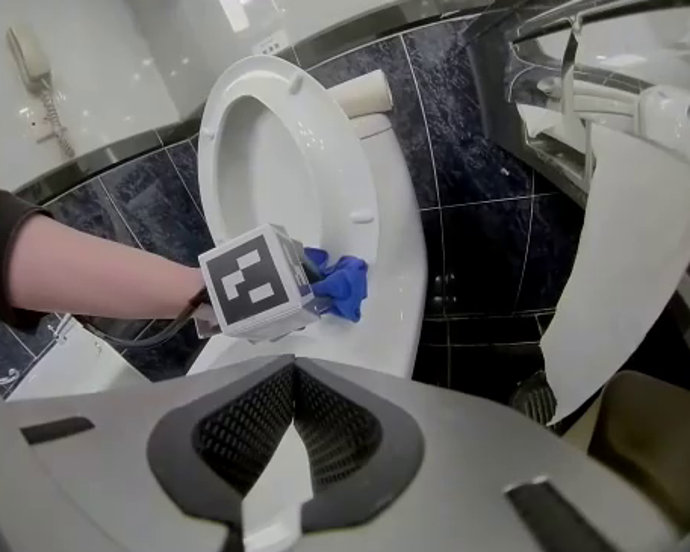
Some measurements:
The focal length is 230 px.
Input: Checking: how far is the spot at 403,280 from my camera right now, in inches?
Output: about 17.7 inches
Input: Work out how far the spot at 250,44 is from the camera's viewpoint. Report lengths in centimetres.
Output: about 35.1 centimetres
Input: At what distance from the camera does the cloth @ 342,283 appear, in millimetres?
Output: about 321 millimetres
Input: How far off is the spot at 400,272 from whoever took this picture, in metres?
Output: about 0.450 metres
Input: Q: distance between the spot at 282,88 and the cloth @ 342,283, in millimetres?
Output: about 297 millimetres
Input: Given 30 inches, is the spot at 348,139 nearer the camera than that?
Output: yes
